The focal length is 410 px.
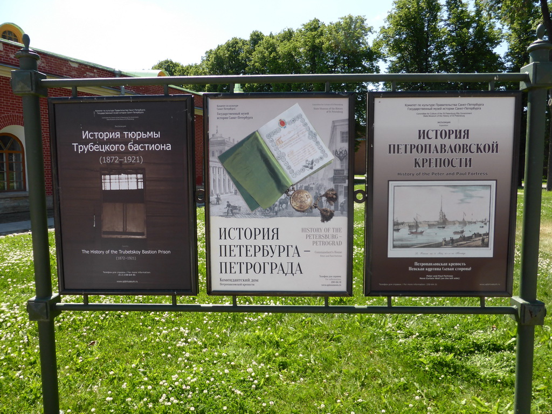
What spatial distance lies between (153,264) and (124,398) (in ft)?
4.26

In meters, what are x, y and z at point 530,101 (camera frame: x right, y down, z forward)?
(1.49, -0.62, 2.37)

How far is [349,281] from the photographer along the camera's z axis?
255cm

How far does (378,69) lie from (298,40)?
7.28m

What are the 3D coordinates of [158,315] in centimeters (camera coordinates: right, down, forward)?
(-137, 125, 471)

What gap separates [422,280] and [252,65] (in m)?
37.7

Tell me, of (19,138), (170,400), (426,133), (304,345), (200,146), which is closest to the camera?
(426,133)

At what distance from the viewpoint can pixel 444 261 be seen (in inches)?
99.4

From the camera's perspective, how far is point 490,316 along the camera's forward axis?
449cm

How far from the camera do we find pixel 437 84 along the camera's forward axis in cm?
2962

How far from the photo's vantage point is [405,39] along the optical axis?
1249 inches

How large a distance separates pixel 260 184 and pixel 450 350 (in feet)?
8.60

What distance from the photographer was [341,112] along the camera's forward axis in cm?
243

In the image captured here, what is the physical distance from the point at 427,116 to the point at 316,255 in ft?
3.51

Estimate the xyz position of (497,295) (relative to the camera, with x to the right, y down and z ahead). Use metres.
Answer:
(1.38, 0.55, 2.52)

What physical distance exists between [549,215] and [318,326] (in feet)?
37.6

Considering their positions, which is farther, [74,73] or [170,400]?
[74,73]

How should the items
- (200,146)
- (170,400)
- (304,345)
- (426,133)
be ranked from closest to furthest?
(426,133), (170,400), (304,345), (200,146)

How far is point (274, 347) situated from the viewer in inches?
154

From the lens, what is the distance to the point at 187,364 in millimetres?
3637

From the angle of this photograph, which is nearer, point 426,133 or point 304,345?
point 426,133

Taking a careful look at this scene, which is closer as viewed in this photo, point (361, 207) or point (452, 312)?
point (452, 312)

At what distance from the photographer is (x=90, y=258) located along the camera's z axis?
261 centimetres
